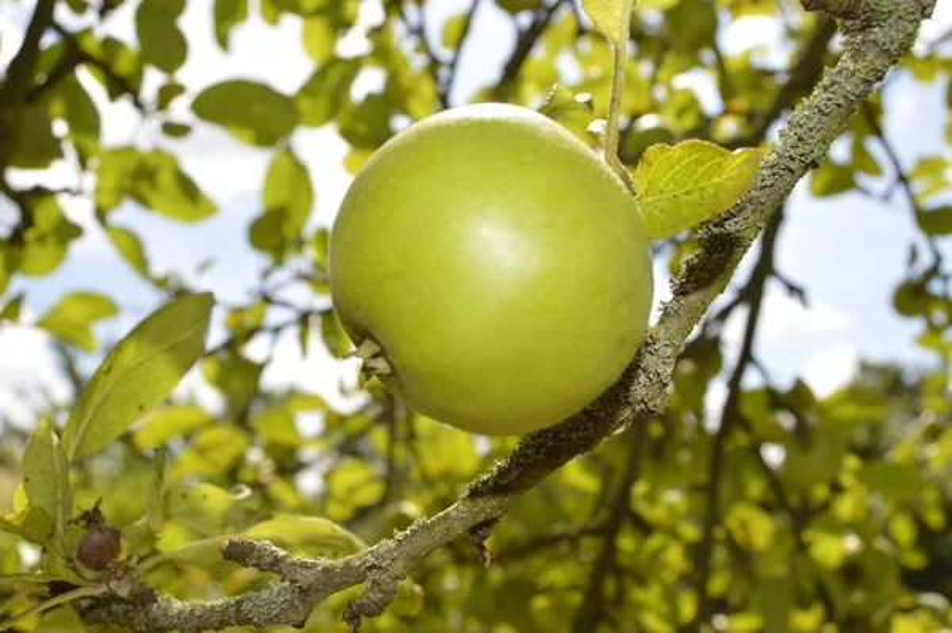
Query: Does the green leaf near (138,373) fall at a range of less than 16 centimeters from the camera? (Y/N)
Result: N
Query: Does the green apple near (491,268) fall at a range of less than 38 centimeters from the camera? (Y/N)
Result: Y
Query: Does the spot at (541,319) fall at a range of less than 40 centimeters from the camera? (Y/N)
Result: Y
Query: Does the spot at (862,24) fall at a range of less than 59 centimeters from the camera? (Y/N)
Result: Y
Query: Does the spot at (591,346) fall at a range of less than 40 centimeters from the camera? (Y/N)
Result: Y
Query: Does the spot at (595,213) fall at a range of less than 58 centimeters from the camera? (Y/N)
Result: Y
